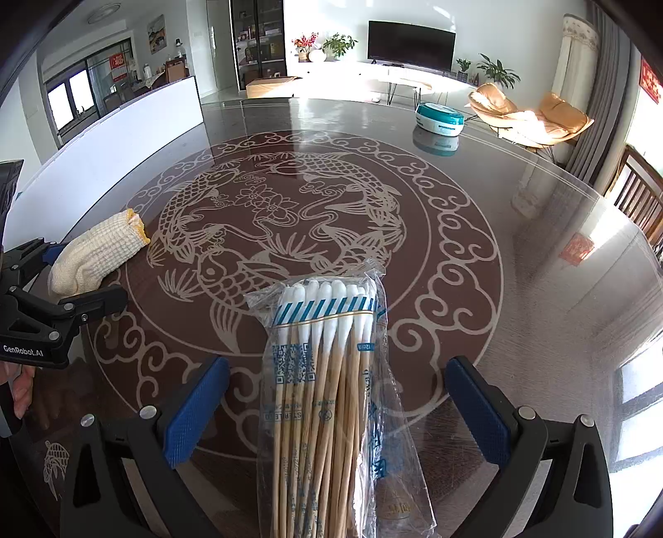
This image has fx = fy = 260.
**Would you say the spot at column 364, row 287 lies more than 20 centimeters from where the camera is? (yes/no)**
no

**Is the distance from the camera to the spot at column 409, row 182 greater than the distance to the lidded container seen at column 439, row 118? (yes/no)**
no

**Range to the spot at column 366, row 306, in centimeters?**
10.2 centimeters

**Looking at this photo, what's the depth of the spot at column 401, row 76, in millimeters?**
1817 millimeters

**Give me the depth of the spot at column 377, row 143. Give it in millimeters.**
260 millimeters

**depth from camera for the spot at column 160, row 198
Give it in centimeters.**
20.7 centimeters

